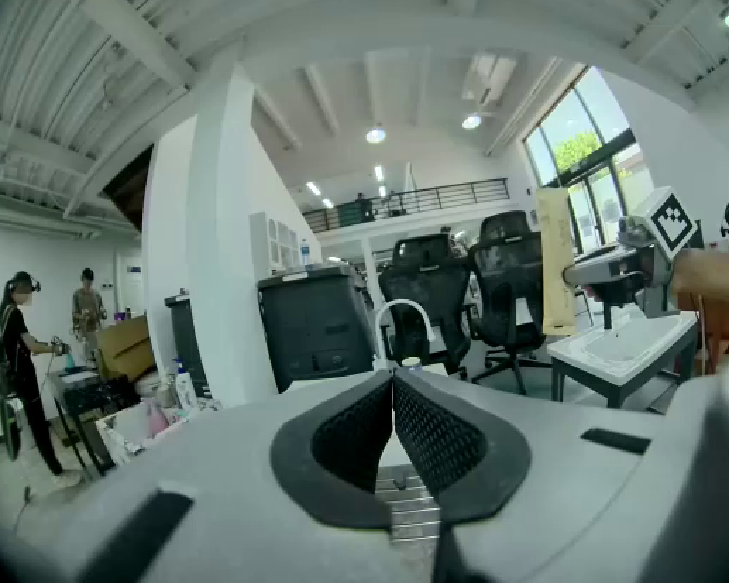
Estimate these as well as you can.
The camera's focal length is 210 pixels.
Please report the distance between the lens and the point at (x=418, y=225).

~19.2 feet.

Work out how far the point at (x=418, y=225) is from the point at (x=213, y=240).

~19.0 feet.

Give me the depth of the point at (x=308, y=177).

~19.7 feet.

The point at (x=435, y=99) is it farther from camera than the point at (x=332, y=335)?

Yes.

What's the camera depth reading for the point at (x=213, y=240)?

~2.6 feet.

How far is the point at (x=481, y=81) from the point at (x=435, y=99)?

~5.6 feet.

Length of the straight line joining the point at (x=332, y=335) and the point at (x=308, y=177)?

~20.9 feet.

